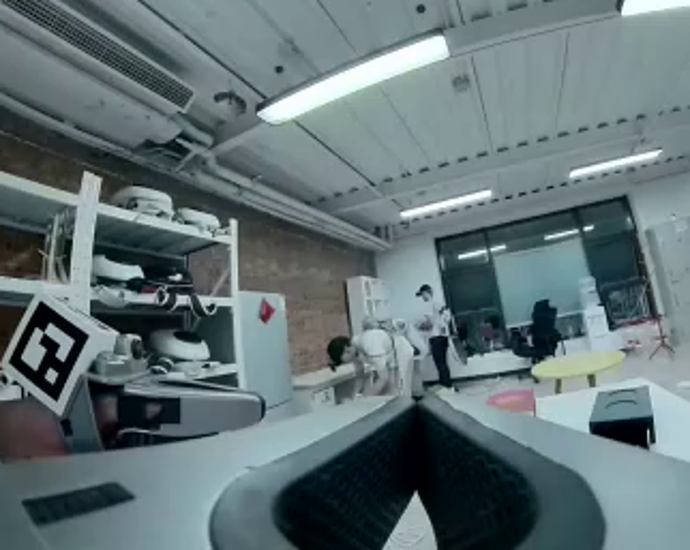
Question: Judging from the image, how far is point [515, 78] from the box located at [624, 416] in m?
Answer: 2.61

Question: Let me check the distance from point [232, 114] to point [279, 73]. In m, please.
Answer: 0.63

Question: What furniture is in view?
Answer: Shelves, tables and an office chair

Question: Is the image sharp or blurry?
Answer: Blurry

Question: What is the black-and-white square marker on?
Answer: The marker is on a white box-like block at the left.

